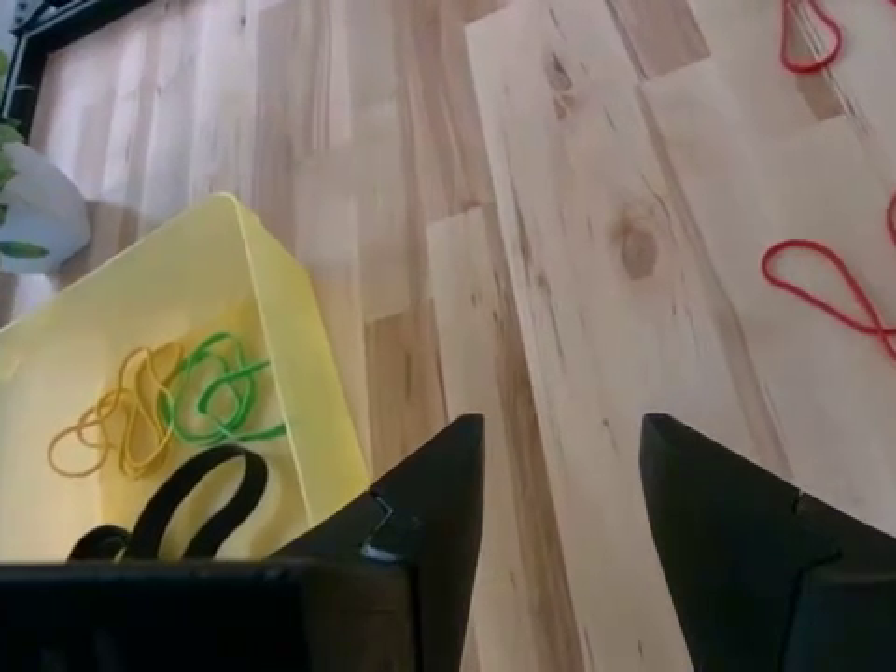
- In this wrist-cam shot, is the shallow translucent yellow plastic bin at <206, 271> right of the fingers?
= No.
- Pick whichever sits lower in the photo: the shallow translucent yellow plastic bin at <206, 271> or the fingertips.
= The fingertips.
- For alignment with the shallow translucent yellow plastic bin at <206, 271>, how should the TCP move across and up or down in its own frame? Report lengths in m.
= left 0.191, down 0.025
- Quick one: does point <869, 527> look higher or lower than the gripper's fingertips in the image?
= Lower.
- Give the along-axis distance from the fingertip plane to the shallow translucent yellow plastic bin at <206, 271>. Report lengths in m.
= 0.242
